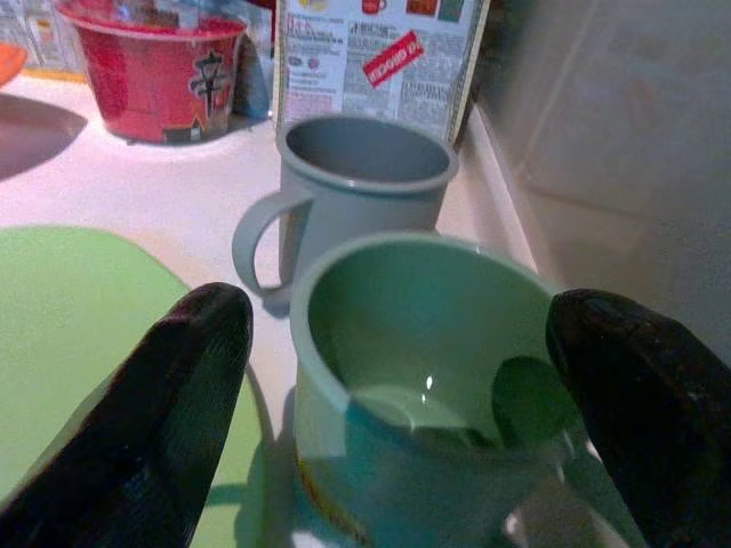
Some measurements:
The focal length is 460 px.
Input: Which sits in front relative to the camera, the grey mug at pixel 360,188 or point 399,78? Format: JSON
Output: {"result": "grey mug at pixel 360,188"}
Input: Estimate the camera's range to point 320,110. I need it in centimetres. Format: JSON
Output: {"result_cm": 34.3}
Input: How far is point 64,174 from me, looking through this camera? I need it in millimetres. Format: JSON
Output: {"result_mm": 303}
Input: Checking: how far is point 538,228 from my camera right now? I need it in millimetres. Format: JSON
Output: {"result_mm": 241}
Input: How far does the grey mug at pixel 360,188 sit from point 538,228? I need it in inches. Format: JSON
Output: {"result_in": 4.4}
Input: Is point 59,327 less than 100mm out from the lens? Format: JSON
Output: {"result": false}
